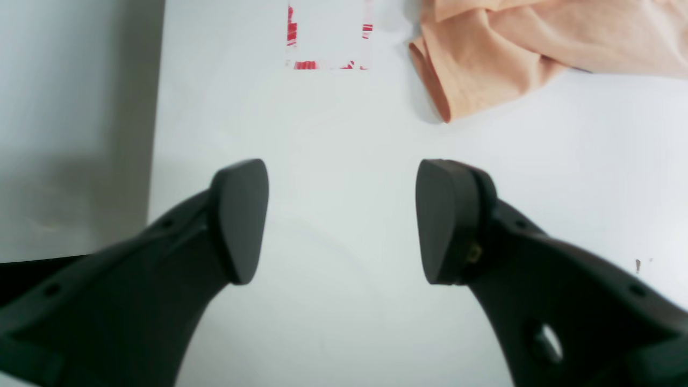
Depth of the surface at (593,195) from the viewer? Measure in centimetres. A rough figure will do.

23 centimetres or so.

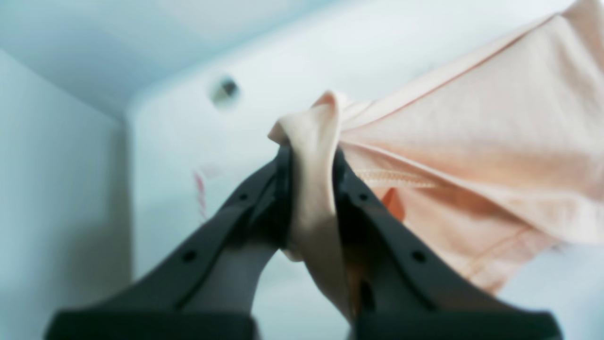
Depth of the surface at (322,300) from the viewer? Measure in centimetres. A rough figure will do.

34 centimetres or so.

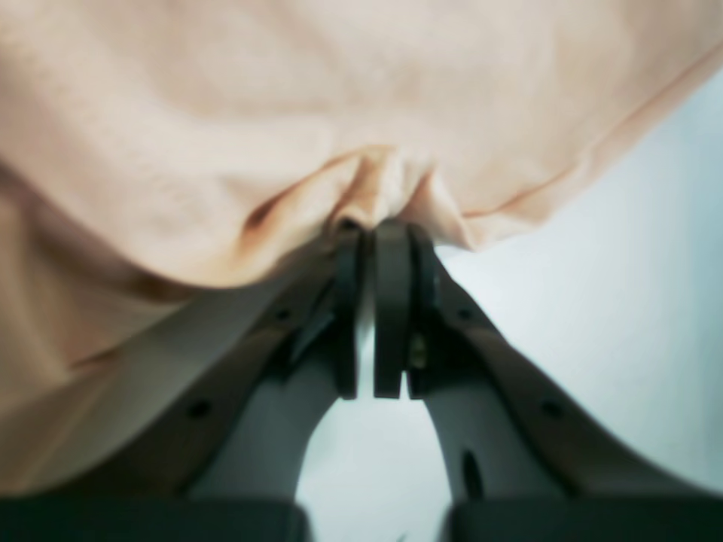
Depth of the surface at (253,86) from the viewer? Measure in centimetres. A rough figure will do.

11 centimetres or so.

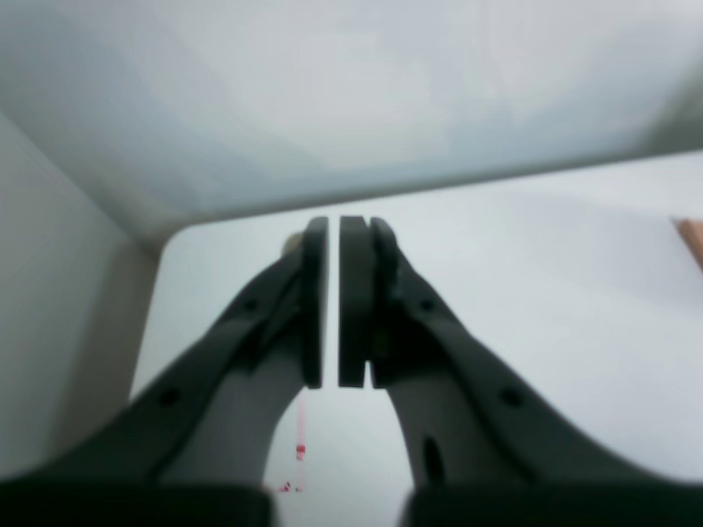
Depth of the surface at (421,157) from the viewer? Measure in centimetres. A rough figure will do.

61 centimetres or so.

